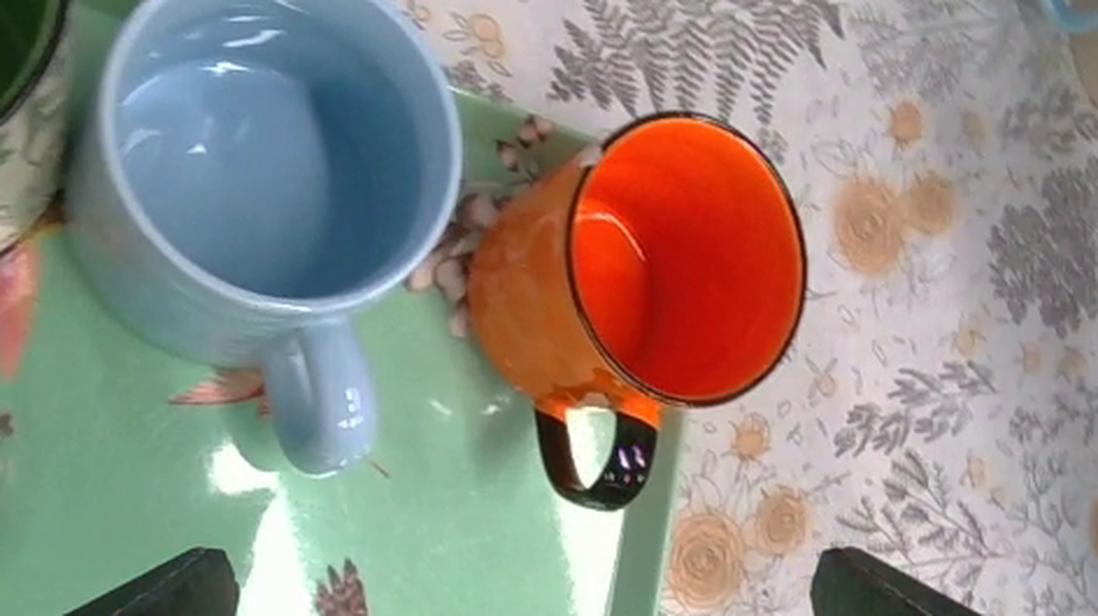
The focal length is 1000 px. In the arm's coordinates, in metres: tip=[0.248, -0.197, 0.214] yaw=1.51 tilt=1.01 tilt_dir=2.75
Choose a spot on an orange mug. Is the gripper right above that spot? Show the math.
Orange mug: at (638, 268)
Going straight down, the gripper lands at: (262, 518)
Offset right in the picture ≈ 0.138 m
Offset up in the picture ≈ 0.095 m
Picture right, in the arm's axes = (cos(yaw), sin(yaw)) = (cos(1.51), sin(1.51)) = (0.061, 0.998)
Picture up, in the arm's axes = (-sin(yaw), cos(yaw)) = (-0.998, 0.061)
Move = offset right × picture right + offset up × picture up = 0.138 × (0.061, 0.998) + 0.095 × (-0.998, 0.061) = (-0.086, 0.144) m
Target = tip + move = (0.248, -0.197) + (-0.086, 0.144) = (0.162, -0.053) m
Length of the move = √((-0.086)² + 0.144²) = 0.168 m
Lined up (within 0.02 m)? 0.168 ≥ 0.02, so no
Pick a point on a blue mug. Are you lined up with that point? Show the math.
Blue mug: at (261, 182)
Going straight down, the gripper lands at: (262, 518)
Offset right in the picture ≈ -0.004 m
Offset up in the picture ≈ 0.109 m
Picture right, in the arm's axes = (cos(yaw), sin(yaw)) = (cos(1.51), sin(1.51)) = (0.061, 0.998)
Picture up, in the arm's axes = (-sin(yaw), cos(yaw)) = (-0.998, 0.061)
Move = offset right × picture right + offset up × picture up = -0.004 × (0.061, 0.998) + 0.109 × (-0.998, 0.061) = (-0.109, 0.003) m
Target = tip + move = (0.248, -0.197) + (-0.109, 0.003) = (0.139, -0.194) m
Length of the move = √((-0.109)² + 0.003²) = 0.109 m
Lined up (within 0.02 m)? 0.109 ≥ 0.02, so no
